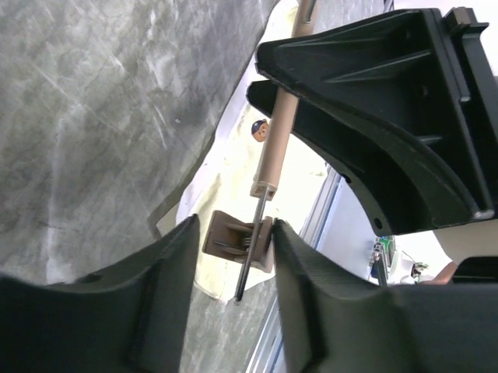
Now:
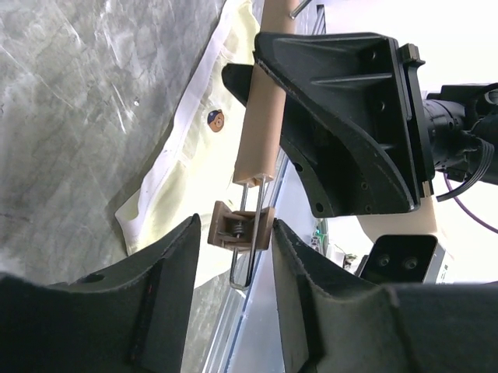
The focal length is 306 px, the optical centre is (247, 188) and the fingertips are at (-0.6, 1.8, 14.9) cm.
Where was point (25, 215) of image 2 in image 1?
[75, 227]
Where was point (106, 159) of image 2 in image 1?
[148, 174]
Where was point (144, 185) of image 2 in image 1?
[183, 197]
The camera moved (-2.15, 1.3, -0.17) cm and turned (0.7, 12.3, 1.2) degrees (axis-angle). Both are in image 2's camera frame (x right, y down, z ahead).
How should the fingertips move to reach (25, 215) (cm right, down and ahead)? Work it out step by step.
In image 1: (75, 227)
Lens distortion: small
With the camera's turn undone = (75, 227) rotated by (-0.7, -12.3, -1.2) degrees = (-24, 243)
Parallax in x = -24 − 25 = -49 px
Pixels from centre = -24 − 247 = -271 px
Depth = (focal length × move right − pixels from centre × move ahead) / parallax = (306 × (-2.15) − (-271) × (-0.17)) / (-49) = (-657.9 − 46.07) / (-49) = -703.97 / (-49) = 14.4 cm
Right of the camera ≈ -10.6 cm
Down from the camera ≈ 1.3 cm
Offset = (right, down, depth) − fingertips = (-10.6, 1.3, 14.4) − (-0.6, 1.8, 14.9) = (-10.0, -0.5, -0.5) cm
Is that point where the fingertips would close? no
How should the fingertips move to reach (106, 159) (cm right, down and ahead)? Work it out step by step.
In image 1: (148, 174)
Lens distortion: small
With the camera's turn undone = (148, 174) rotated by (-0.7, -12.3, -1.2) degrees = (69, 180)
Parallax in x = 69 − 106 = -37 px
Pixels from centre = 69 − 247 = -178 px
Depth = (focal length × move right − pixels from centre × move ahead) / parallax = (306 × (-2.15) − (-178) × (-0.17)) / (-37) = (-657.9 − 30.26) / (-37) = -688.16 / (-37) = 18.6 cm
Right of the camera = (x − centre x) × depth / focal length = (106 − 247) × 18.6 / 306 = -8.6 cm
Down from the camera = (y − centre y) × depth / focal length = (159 − 188) × 18.6 / 306 = -1.8 cm
Offset = (right, down, depth) − fingertips = (-8.6, -1.8, 18.6) − (-0.6, 1.8, 14.9) = (-8.0, -3.6, 3.7) cm
Is that point where the fingertips would close? no
